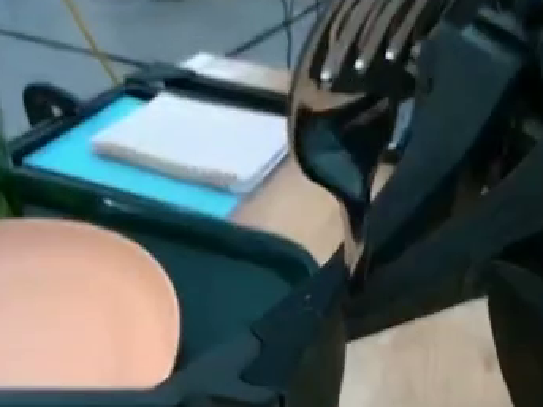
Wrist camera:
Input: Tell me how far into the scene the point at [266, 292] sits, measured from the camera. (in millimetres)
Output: It's 392 mm away.
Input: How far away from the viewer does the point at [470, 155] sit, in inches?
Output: That's 4.8 in.
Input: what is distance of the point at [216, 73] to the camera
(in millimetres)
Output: 688 mm or so.
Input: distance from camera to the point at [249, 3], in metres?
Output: Estimated at 4.074 m.
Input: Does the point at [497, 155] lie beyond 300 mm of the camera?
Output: no
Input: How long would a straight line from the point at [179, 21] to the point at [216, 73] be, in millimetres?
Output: Just about 3223 mm.
